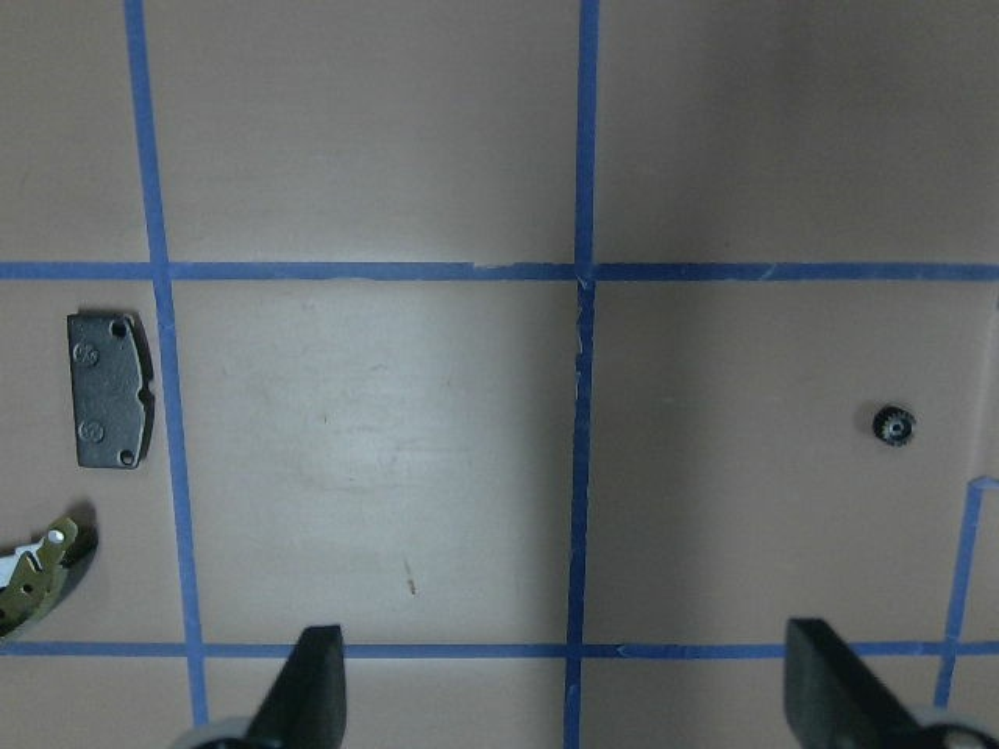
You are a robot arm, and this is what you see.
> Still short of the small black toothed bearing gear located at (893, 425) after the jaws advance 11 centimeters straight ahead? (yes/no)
yes
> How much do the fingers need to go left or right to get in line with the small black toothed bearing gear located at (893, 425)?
Something like 214 millimeters right.
